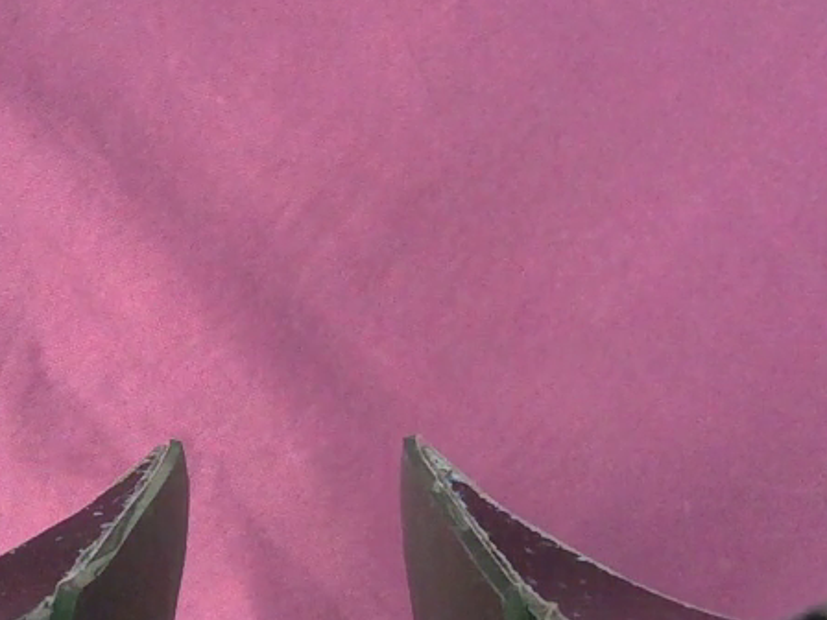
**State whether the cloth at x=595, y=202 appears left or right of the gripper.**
Right.

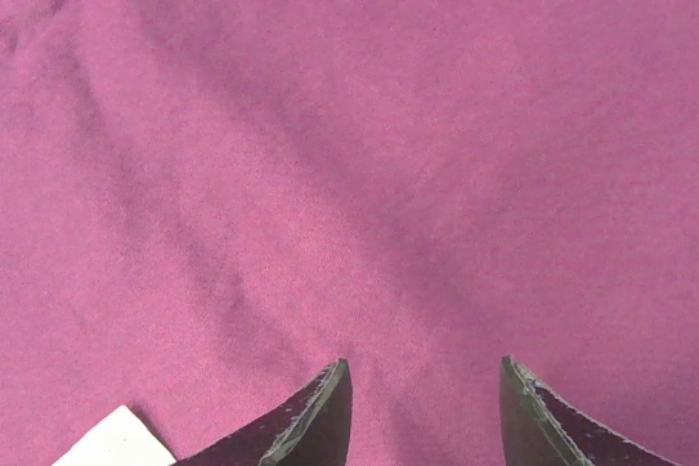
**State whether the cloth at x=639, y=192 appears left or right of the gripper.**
Right.

